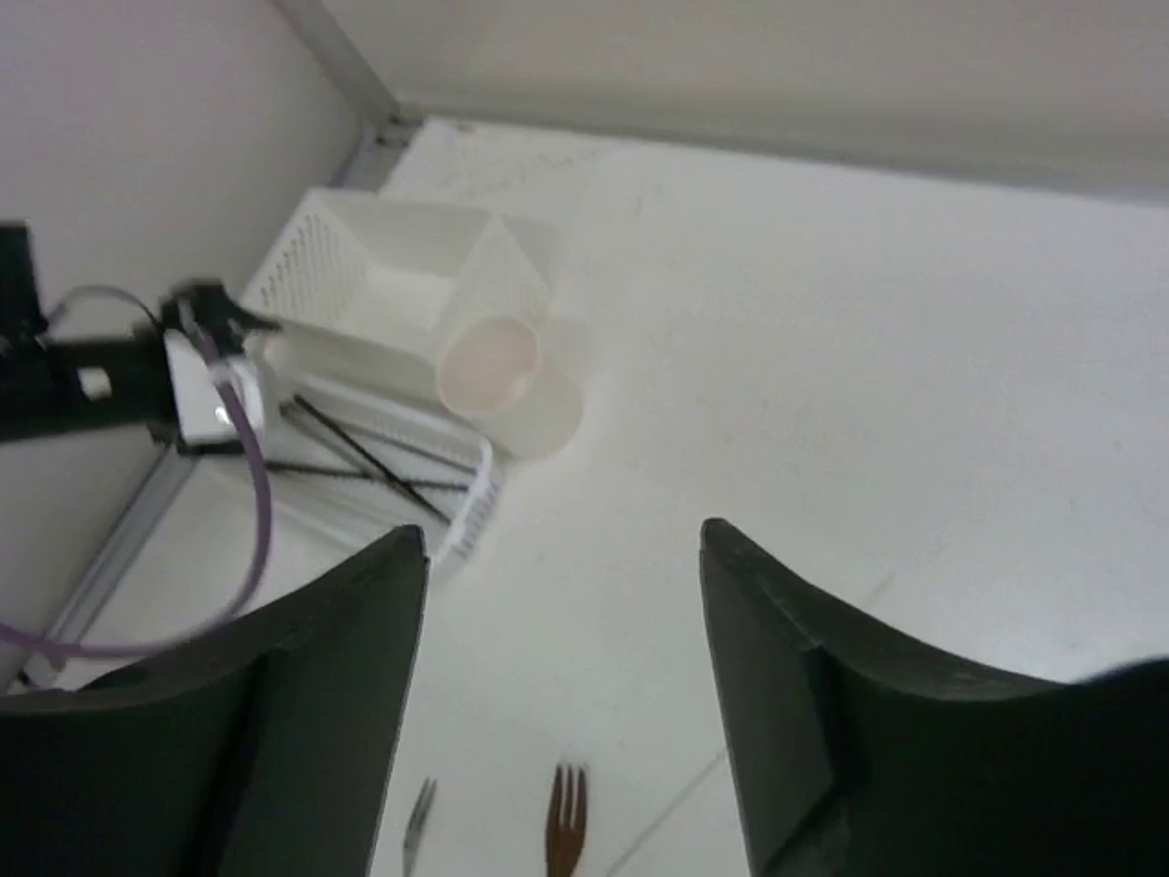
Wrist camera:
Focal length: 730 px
What gripper opening do I need for the cup at (495, 375)? (Unit: millimeters) A rough figure will do.
=> 65
Longest visible extent of the cup at (495, 375)? (Unit: millimeters) A rough figure will do.
=> 106
